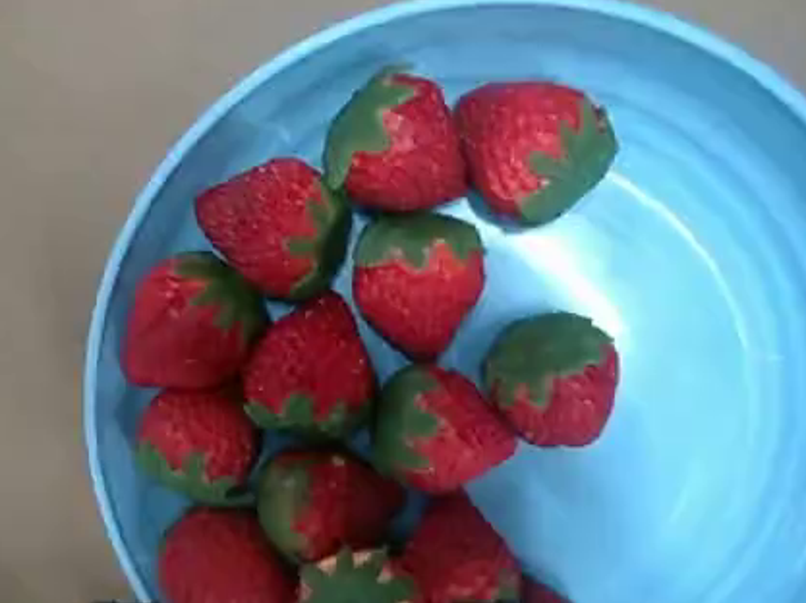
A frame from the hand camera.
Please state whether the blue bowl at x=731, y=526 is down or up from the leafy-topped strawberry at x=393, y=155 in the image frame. Down
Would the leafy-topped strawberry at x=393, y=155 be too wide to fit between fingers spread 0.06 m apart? No
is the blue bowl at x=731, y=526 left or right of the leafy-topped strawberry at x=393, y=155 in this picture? Right
